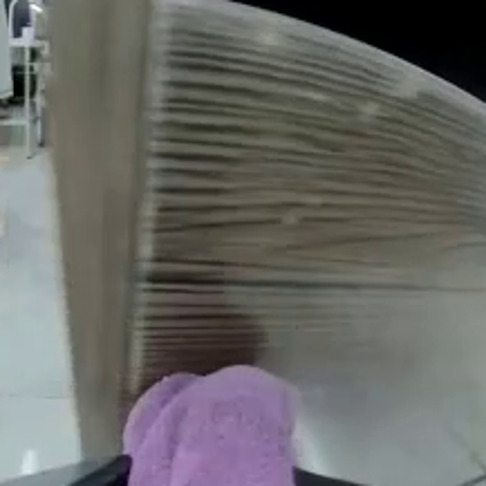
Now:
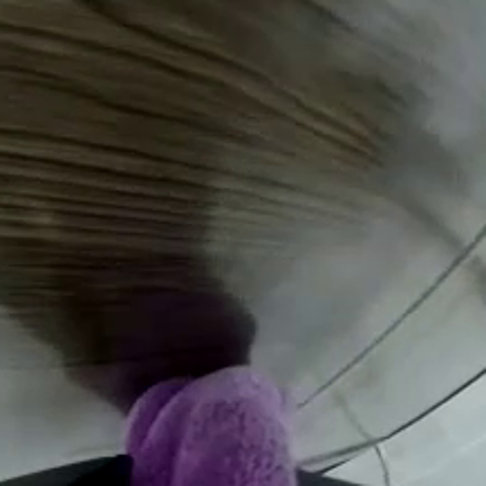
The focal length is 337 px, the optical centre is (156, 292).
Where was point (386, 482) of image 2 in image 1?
out of view
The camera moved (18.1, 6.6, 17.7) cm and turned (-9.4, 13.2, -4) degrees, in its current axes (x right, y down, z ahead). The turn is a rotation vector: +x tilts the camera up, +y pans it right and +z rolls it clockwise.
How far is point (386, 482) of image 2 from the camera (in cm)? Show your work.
In image 1: out of view, so can't triangulate
Depth: about 62.5 cm
